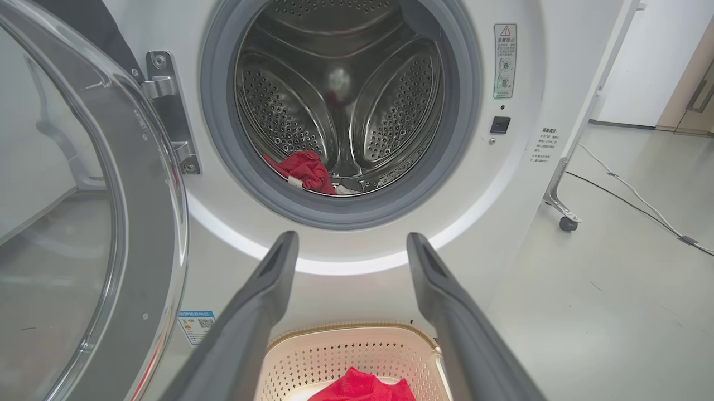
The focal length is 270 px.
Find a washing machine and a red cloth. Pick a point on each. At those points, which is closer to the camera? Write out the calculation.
Washing machine: at (459, 99), depth ≈ 31.7 cm
Red cloth: at (303, 166), depth ≈ 44.0 cm
Compare the depths: 31.7 < 44.0
Closer: washing machine
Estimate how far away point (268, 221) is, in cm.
39.0
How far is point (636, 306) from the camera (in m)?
0.705
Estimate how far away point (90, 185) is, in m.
0.192
